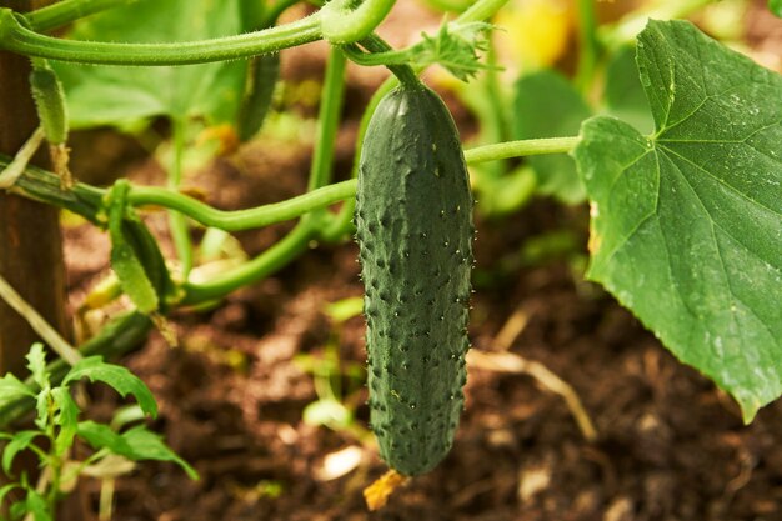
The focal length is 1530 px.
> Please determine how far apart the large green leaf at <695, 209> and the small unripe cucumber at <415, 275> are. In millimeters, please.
Looks like 84mm.
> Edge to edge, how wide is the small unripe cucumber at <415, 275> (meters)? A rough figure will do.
It's about 0.03m across.
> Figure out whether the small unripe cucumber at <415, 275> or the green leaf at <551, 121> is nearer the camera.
It looks like the small unripe cucumber is nearer.
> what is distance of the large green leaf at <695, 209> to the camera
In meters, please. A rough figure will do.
The depth is 0.45m.
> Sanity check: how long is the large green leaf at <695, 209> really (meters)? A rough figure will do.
0.12m end to end.
